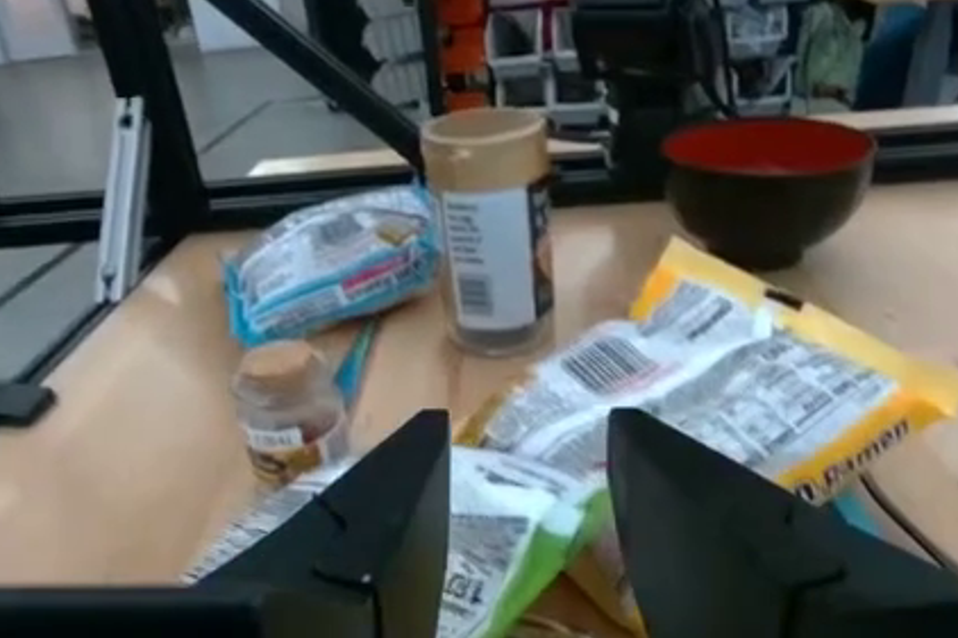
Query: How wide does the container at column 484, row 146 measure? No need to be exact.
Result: 5 cm
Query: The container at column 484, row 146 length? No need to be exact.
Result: 12 cm
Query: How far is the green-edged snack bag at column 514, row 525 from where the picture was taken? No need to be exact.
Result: 17 cm
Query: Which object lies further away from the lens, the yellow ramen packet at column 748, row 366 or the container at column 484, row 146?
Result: The container
